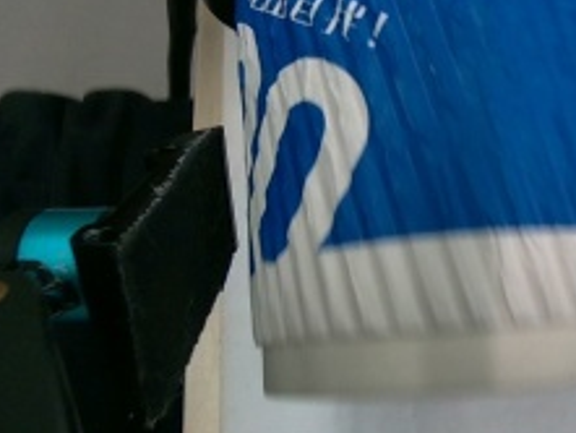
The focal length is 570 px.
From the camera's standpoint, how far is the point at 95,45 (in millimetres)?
1327

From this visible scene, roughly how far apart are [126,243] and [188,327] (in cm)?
2.3

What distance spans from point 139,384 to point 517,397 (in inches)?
5.96

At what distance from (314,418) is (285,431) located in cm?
1.0

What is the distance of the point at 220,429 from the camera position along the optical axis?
7.80 inches

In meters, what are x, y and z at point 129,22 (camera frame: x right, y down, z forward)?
(-0.355, -0.445, 1.352)

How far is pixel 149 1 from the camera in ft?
4.514

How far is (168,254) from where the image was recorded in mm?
86

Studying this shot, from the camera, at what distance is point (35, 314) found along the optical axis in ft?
0.227

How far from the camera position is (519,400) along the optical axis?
0.188 m

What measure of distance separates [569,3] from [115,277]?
6.6cm

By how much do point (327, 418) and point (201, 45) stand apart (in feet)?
0.624

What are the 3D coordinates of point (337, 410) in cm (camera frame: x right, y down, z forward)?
(1.7, 6.6, 19.5)

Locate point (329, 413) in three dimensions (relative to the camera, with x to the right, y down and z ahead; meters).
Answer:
(0.015, 0.067, 0.195)

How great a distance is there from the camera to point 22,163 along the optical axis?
374mm

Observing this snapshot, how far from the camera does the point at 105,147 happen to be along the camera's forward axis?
0.371 meters

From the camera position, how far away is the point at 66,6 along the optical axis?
1408 millimetres
